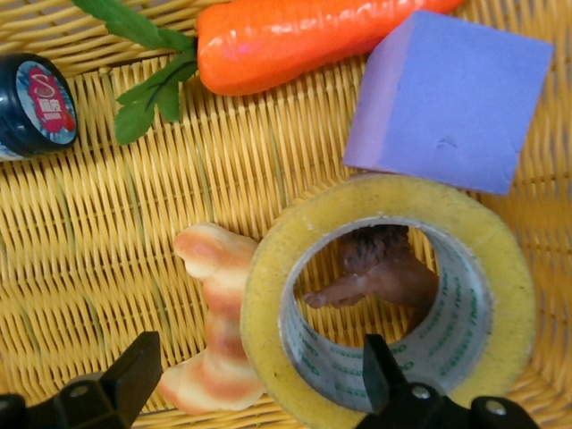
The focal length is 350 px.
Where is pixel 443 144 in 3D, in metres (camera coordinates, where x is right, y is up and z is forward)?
(0.063, 0.029, 0.140)

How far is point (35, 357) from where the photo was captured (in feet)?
0.74

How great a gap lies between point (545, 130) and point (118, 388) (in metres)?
0.21

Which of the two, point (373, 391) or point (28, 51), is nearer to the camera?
point (373, 391)

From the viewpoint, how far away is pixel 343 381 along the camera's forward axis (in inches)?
6.14

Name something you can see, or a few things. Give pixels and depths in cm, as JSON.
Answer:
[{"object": "tape", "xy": [277, 294], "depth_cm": 13.4}]

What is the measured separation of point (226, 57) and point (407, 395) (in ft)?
0.51

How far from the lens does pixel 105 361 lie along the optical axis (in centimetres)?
22.4

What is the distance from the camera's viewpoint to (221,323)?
185 mm

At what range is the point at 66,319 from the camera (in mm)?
220

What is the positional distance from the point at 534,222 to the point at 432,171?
8.3cm

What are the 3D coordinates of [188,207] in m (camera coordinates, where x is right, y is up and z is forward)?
(-0.060, 0.005, 0.208)

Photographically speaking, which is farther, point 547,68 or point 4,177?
point 4,177

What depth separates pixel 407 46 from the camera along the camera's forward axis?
0.439 ft

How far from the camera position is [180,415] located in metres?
0.22

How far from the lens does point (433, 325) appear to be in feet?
0.56

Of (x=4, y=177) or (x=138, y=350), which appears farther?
(x=4, y=177)

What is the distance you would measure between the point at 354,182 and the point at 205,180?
107 mm
